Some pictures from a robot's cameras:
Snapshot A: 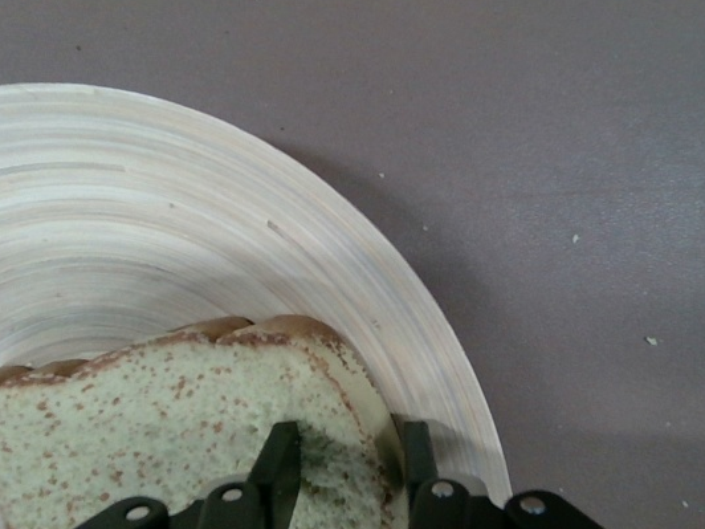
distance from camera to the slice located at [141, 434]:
7 inches
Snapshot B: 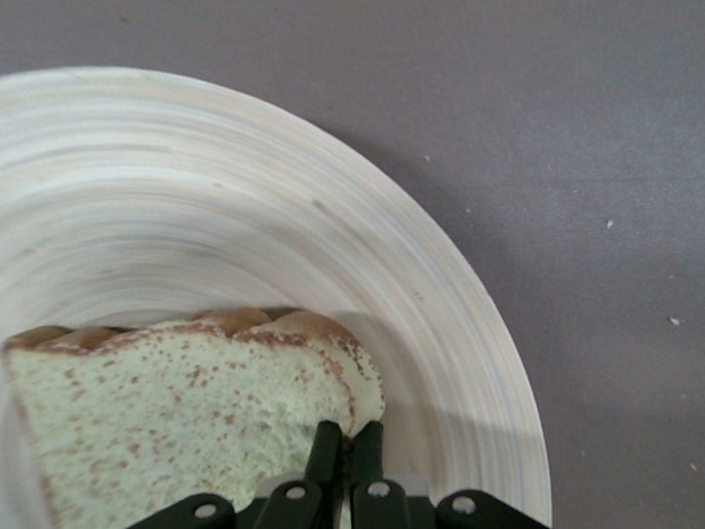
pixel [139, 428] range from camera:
7 inches
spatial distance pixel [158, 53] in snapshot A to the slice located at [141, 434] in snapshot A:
5 inches
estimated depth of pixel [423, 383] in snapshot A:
6 inches
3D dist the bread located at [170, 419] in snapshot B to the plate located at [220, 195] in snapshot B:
3 inches
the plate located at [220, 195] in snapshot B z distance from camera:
7 inches
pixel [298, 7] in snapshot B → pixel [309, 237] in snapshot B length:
3 inches
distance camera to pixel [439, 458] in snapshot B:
7 inches
